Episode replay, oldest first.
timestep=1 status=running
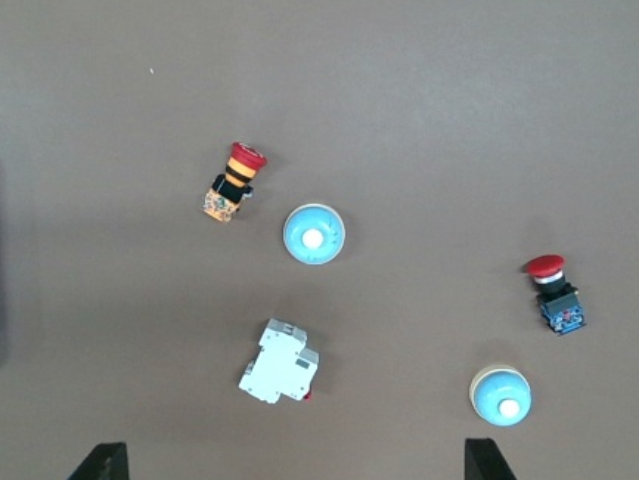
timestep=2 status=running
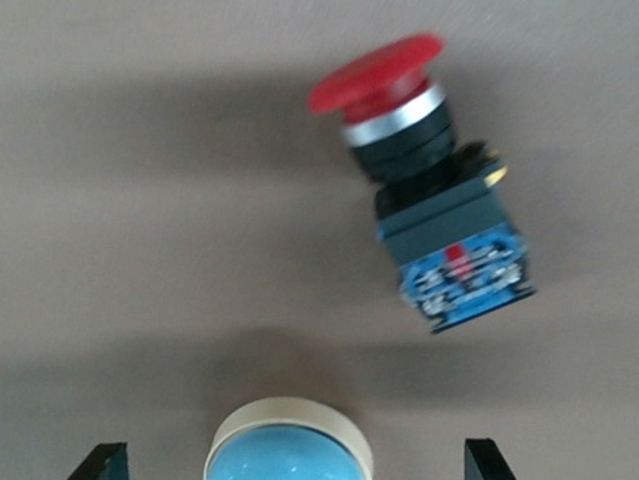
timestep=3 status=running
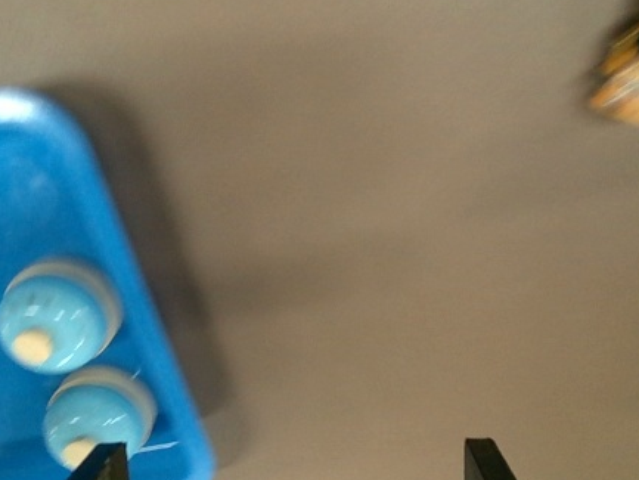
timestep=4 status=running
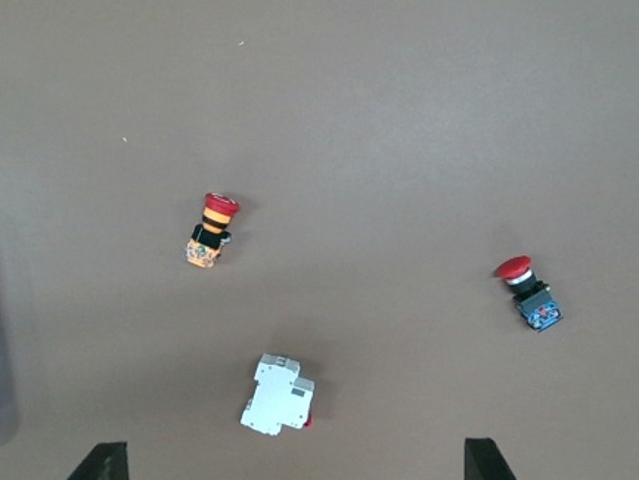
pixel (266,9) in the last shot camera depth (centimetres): 61.7
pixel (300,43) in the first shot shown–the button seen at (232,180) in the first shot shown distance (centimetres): 15.4
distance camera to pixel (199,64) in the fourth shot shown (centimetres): 62.6
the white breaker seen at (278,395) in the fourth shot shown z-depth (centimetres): 61.9
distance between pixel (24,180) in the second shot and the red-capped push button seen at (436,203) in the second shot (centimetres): 13.5
